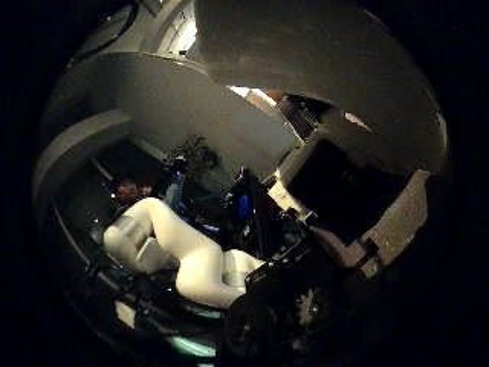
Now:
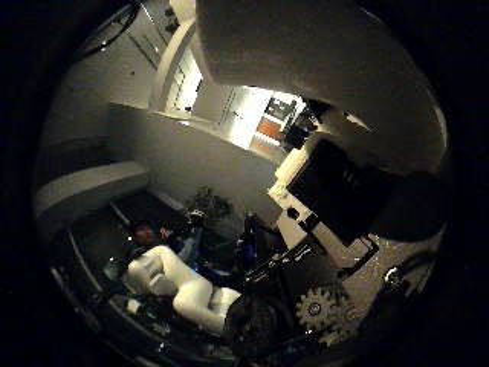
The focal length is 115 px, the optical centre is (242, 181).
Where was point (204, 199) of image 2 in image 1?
[191, 149]
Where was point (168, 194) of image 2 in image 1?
[152, 144]
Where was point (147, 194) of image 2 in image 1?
[129, 144]
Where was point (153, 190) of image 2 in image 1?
[135, 139]
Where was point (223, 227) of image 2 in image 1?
[210, 179]
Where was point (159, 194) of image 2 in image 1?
[142, 144]
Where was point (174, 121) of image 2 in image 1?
[167, 62]
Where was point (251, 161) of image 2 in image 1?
[249, 113]
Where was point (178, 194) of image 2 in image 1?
[162, 144]
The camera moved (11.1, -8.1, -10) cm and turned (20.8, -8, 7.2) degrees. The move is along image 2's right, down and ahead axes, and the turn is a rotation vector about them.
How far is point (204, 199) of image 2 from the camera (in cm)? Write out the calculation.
Match in image 1: (191, 149)
Lens distortion: small
With the camera's turn undone = (191, 149) rotated by (-20.8, 8, -7.2) degrees = (209, 197)
Parallax in x = 209 − 204 = 5 px, too small to triangulate
Depth by eye ≈ 226.0 cm
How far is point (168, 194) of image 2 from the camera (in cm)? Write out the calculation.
Match in image 1: (152, 144)
Lens distortion: too large to triangulate
Depth by eye ≈ 259.1 cm
